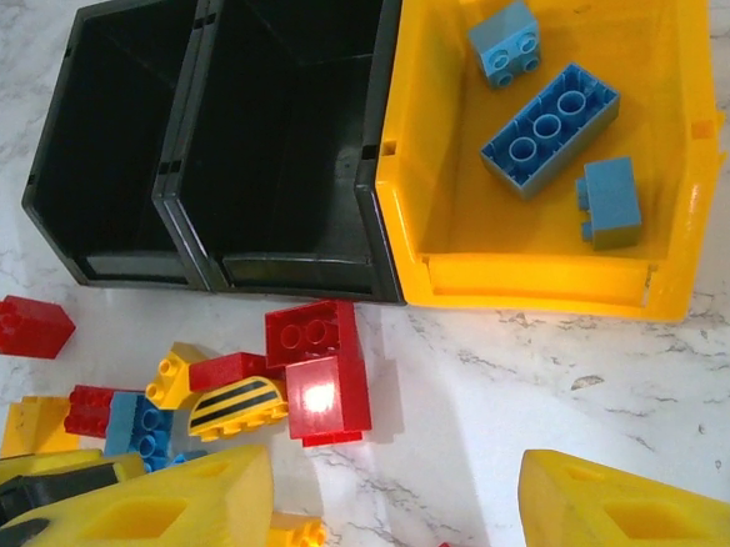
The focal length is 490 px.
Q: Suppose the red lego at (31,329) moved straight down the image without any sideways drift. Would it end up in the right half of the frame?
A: no
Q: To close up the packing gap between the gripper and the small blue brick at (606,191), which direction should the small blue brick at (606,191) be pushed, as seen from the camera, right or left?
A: left
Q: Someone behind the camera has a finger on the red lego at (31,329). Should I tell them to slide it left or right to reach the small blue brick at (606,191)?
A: right
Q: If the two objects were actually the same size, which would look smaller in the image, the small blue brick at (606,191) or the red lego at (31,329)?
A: the red lego
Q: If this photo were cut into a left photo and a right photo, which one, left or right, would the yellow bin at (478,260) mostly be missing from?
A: left
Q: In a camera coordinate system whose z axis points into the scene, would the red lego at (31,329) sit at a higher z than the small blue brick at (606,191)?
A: yes
